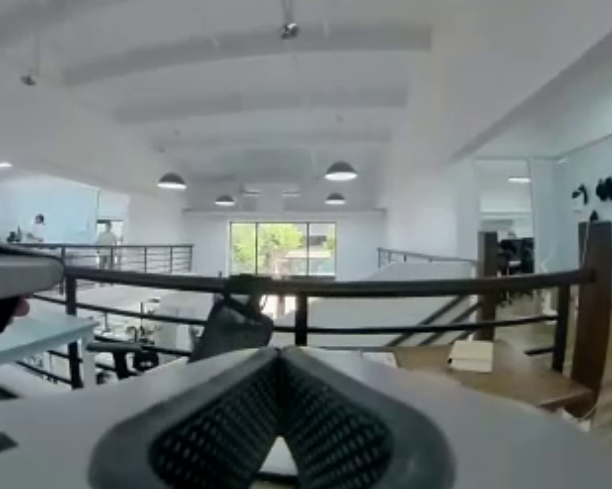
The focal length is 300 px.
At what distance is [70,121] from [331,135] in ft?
16.692

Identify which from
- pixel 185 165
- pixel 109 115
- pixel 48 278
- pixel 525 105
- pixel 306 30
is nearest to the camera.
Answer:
pixel 48 278

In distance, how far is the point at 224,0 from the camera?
2.470 m

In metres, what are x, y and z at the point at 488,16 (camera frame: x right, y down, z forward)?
(1.576, -1.833, 1.865)

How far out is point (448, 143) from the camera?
3.179 metres

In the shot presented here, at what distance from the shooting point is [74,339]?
1.213m

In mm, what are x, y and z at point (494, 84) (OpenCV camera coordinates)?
(1593, -1271, 2050)

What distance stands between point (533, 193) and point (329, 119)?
3.669m

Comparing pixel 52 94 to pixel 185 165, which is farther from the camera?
pixel 185 165

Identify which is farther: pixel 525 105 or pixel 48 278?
pixel 525 105

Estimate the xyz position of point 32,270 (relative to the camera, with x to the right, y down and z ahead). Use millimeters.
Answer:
(-224, 30, 195)

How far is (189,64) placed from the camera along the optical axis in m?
3.411

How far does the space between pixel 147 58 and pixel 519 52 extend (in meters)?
4.322

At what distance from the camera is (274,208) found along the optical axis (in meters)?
6.575

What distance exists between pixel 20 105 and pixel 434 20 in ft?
21.044

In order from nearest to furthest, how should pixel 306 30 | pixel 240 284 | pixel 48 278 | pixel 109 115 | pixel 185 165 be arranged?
pixel 48 278 → pixel 240 284 → pixel 306 30 → pixel 109 115 → pixel 185 165

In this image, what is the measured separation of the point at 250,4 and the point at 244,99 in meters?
2.145

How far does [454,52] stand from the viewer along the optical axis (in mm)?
2615

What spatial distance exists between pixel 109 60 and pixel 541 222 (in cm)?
663.8

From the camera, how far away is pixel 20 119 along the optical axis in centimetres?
355.5

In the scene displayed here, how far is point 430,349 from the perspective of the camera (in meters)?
1.278

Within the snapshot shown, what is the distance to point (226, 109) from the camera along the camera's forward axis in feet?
15.389
